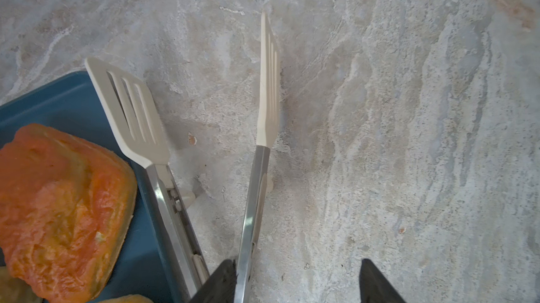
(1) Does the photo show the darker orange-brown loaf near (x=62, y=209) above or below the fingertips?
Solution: above
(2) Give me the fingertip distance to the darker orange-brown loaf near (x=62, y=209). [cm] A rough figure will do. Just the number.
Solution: 18
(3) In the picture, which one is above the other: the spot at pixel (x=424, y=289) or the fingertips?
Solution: the fingertips
